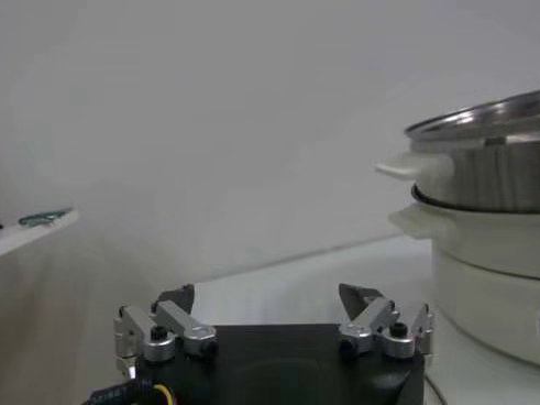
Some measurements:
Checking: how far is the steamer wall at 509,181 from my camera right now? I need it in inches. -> ~11.1 inches
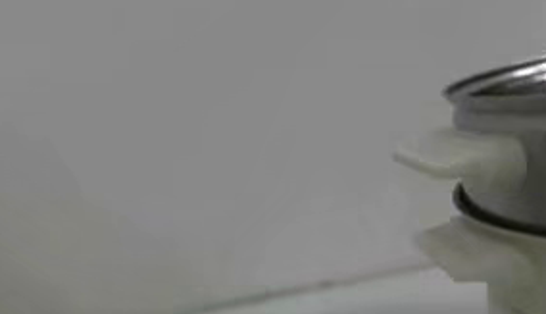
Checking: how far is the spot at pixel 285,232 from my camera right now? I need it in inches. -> ~28.0 inches
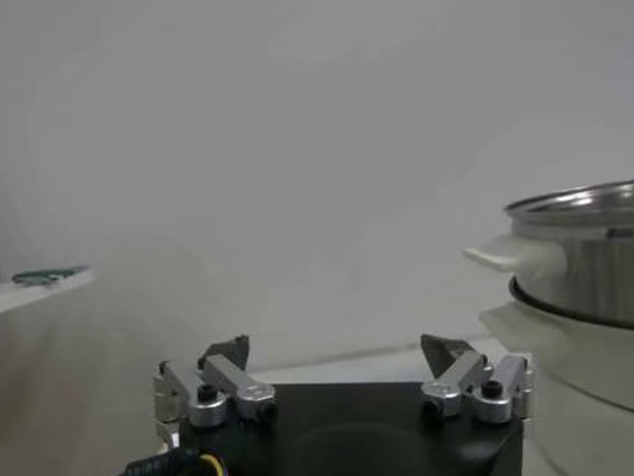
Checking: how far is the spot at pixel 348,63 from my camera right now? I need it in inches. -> ~25.0 inches
